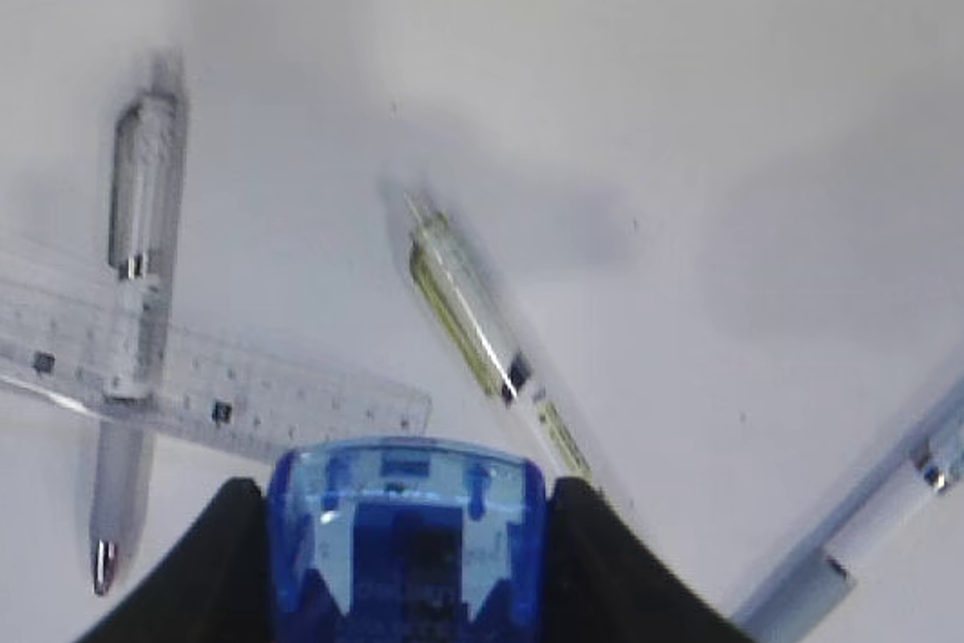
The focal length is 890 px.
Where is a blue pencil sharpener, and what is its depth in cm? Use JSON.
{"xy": [404, 598], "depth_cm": 10.8}
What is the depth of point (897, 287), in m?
0.24
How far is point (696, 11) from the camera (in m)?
0.24
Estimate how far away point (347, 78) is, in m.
0.25
